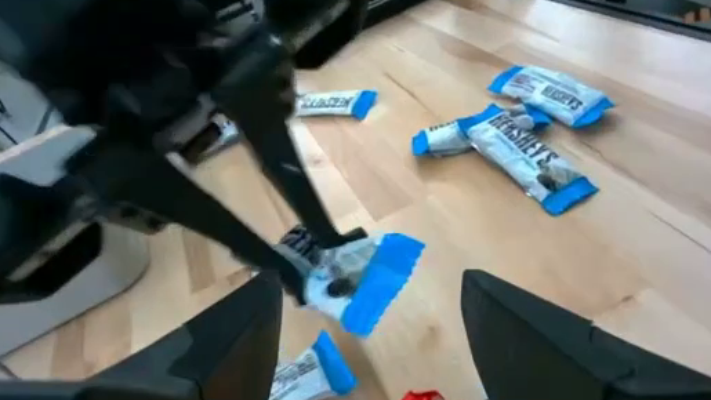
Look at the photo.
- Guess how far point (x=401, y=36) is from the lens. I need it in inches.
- It's 19.4 in away.
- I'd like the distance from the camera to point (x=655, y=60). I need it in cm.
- Maybe 33.3 cm.
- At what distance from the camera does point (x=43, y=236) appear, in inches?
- 5.6 in.
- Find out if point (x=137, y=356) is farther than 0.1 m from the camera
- no
